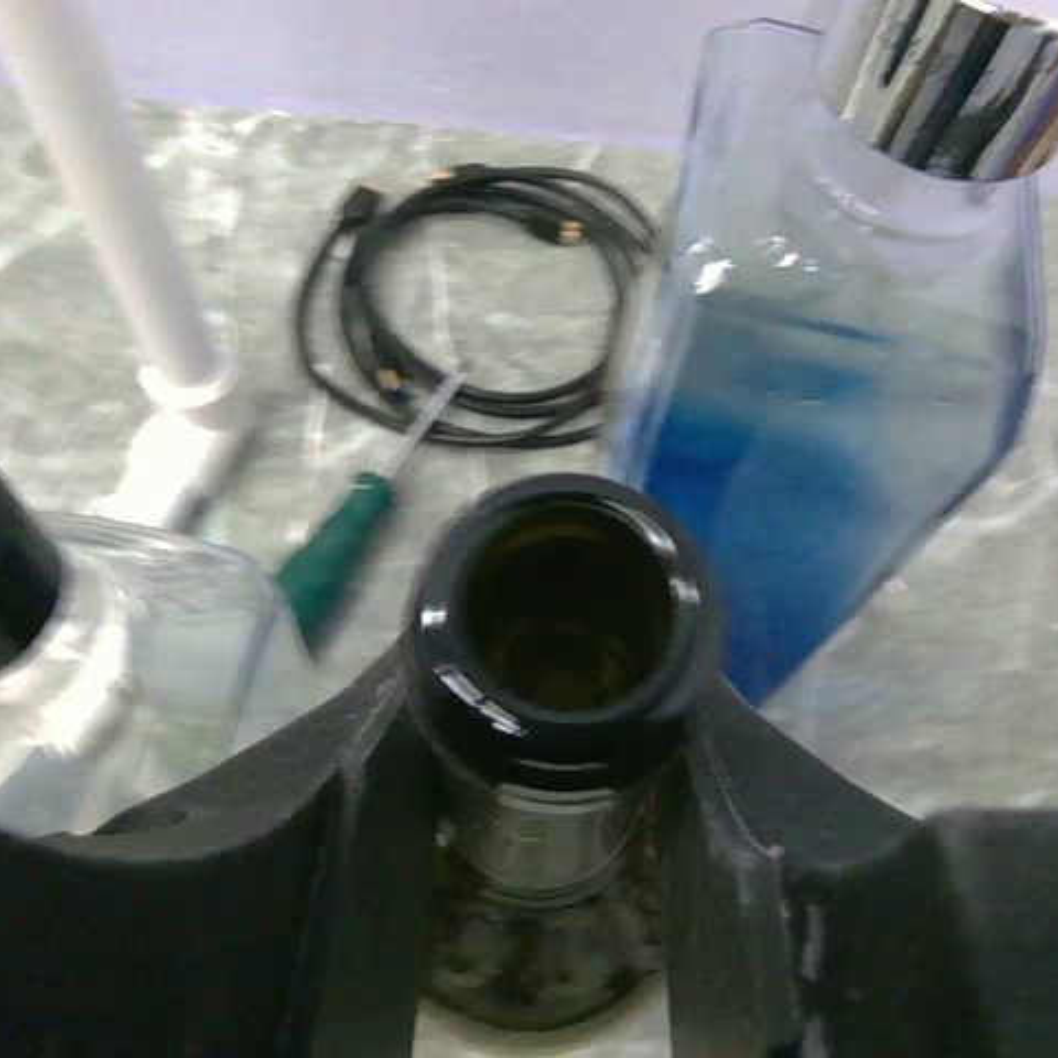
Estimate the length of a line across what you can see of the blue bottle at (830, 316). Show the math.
Actual size ≈ 5.4 cm
Opposite edges: (659, 264), (1034, 378)
Size in pixels = √((1034 - 659)² + (378 - 264)²) = 392 px
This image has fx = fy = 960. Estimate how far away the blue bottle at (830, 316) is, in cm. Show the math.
Distance from the camera = focal length · actual size / size in pixels = 960 · 5.4 / 392 = 13.2 cm
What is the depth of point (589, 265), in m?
0.48
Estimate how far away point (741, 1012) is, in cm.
6.4
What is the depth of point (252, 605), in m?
0.18
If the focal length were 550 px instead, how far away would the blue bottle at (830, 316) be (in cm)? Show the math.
Distance from the camera = focal length · actual size / size in pixels = 550 · 5.4 / 392 = 7.6 cm
